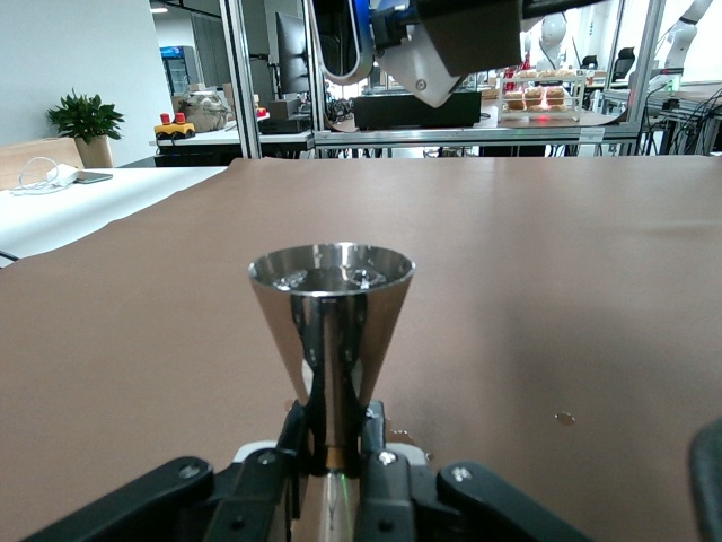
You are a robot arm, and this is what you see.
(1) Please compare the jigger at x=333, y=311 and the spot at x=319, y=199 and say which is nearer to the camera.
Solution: the jigger at x=333, y=311
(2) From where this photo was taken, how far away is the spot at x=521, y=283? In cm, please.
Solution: 44.9 centimetres
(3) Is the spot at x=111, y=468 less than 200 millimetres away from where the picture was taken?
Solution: no
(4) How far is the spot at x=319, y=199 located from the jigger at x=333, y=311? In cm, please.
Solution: 71.1 centimetres
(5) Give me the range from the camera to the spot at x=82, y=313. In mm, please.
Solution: 436 millimetres
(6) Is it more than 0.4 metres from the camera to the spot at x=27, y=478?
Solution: no
